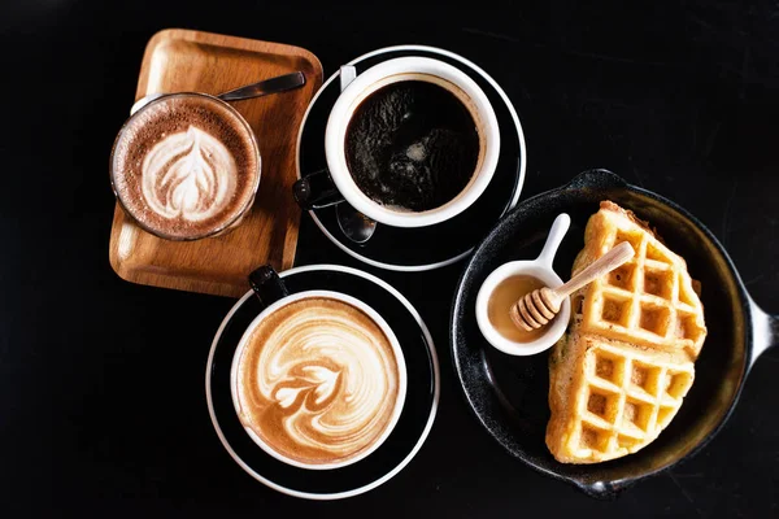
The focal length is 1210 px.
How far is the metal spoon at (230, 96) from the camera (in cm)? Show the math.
Edges: (131, 108), (306, 80)
True span parallel to the image plane: about 11.9 cm
Span in the image = sqrt((306 - 131)^2 + (108 - 80)^2) = 177 px
Depth = focal length * true span / span in the image = 1210 * 11.9 / 177 = 81.4 cm
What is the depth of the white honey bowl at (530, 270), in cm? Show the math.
Edges: (556, 217), (556, 342)
True span parallel to the image plane: about 8.3 cm
Span in the image = 342 - 217 = 125 px
Depth = focal length * true span / span in the image = 1210 * 8.3 / 125 = 80.3 cm
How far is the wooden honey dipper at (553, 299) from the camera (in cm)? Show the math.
Edges: (513, 322), (634, 253)
True span parallel to the image plane: about 9.0 cm
Span in the image = sqrt((634 - 513)^2 + (322 - 253)^2) = 139 px
Depth = focal length * true span / span in the image = 1210 * 9.0 / 139 = 78.3 cm
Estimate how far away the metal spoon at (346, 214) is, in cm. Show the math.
Edges: (339, 70), (361, 244)
True span parallel to the image plane: about 11.8 cm
Span in the image = sqrt((361 - 339)^2 + (244 - 70)^2) = 175 px
Depth = focal length * true span / span in the image = 1210 * 11.8 / 175 = 81.6 cm
